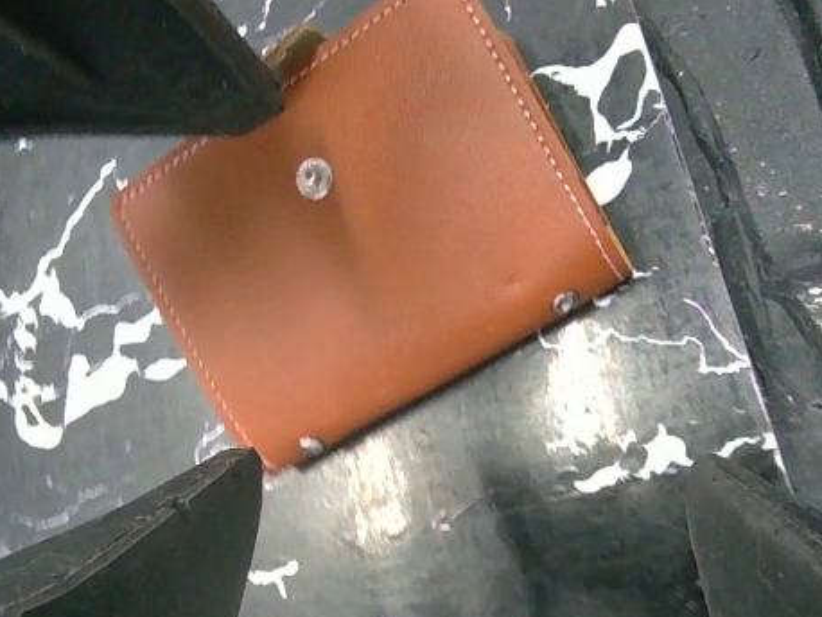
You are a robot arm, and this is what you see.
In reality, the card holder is 105 millimetres wide.
